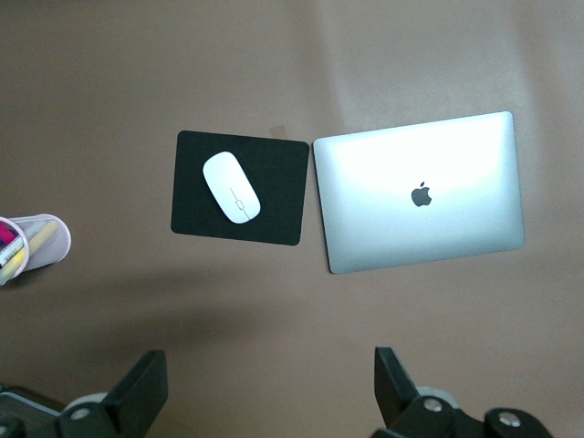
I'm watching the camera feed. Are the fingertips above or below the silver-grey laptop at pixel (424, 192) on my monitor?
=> below
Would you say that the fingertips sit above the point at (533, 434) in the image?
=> yes
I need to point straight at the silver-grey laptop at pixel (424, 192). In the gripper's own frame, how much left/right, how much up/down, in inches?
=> right: 8.2 inches, up: 3.0 inches
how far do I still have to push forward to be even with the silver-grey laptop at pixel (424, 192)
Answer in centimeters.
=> approx. 38.5 centimeters
